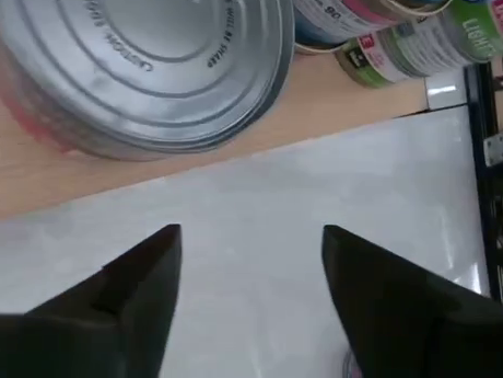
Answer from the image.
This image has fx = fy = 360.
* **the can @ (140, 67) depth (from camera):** 9 cm
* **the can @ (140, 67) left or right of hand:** left
